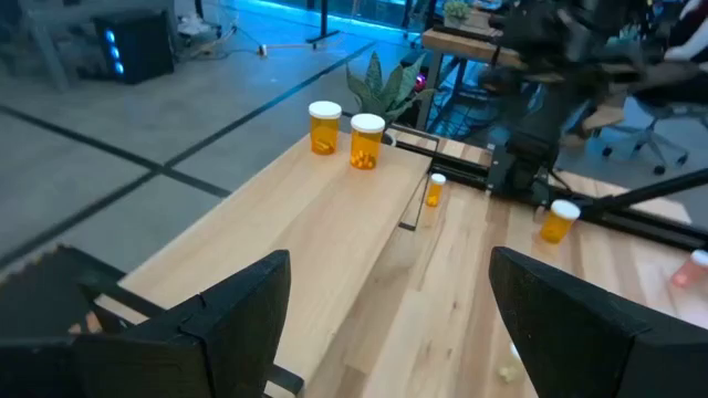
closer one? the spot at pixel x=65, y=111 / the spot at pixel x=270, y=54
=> spot at pixel x=65, y=111
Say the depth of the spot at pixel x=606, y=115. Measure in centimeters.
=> 282
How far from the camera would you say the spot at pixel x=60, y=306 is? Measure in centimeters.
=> 136
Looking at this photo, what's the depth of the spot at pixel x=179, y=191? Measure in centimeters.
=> 200
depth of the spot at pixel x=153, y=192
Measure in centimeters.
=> 196
